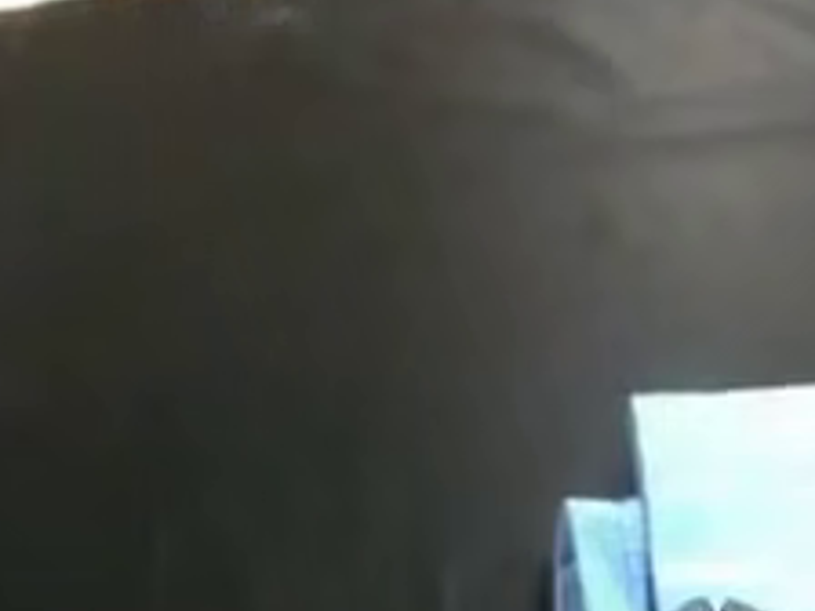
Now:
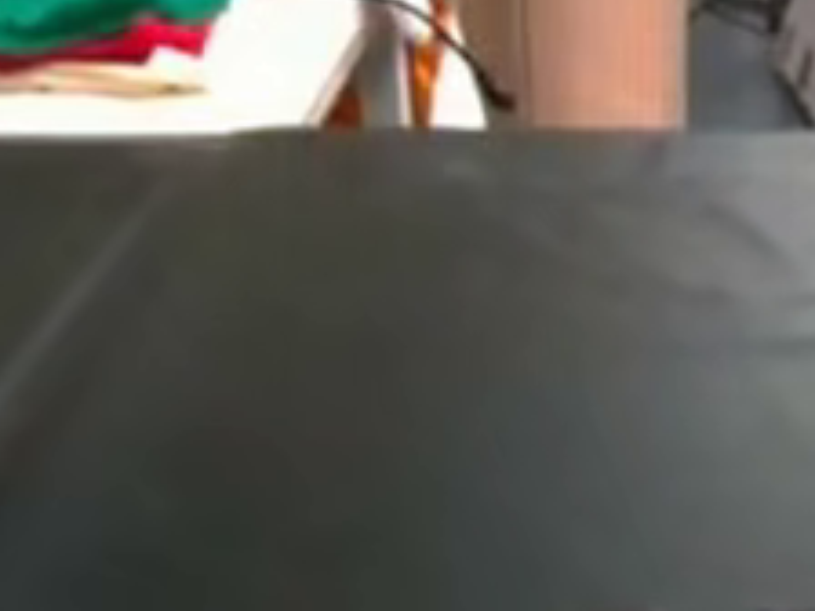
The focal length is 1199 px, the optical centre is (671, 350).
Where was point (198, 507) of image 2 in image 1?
[48, 376]
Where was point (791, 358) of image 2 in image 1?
[625, 162]
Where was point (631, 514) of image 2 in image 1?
[477, 327]
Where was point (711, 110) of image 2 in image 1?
out of view
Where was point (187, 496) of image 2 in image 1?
[35, 368]
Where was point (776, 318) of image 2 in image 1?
[609, 125]
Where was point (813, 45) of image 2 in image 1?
out of view
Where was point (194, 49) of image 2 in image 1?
out of view
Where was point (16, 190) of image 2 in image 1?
out of view
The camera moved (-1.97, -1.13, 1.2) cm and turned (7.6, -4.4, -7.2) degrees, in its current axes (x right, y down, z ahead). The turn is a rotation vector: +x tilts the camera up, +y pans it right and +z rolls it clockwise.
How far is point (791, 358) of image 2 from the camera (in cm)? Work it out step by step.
Match in image 1: (625, 162)
Lens distortion: small
Corrected for the turn = (625, 162) rotated by (-7.6, 4.4, 7.2) degrees = (731, 324)
Disparity in x = 731 − 791 = -60 px
Pixels from centre = 731 − 671 = 60 px
Depth = (focal length × move right − pixels from centre × move ahead) / disparity = (1199 × (-1.97) − 60 × 1.2) / (-60) = (-2362.03 − 72) / (-60) = -2434.03 / (-60) = 40.6 cm
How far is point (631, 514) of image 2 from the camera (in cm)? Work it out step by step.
Match in image 1: (477, 327)
Lens distortion: small
Corrected for the turn = (477, 327) rotated by (-7.6, 4.4, 7.2) degrees = (564, 467)
Disparity in x = 564 − 631 = -67 px
Pixels from centre = 564 − 671 = -107 px
Depth = (focal length × move right − pixels from centre × move ahead) / disparity = (1199 × (-1.97) − (-107) × 1.2) / (-67) = (-2362.03 − (-128.4)) / (-67) = -2233.63 / (-67) = 33.3 cm
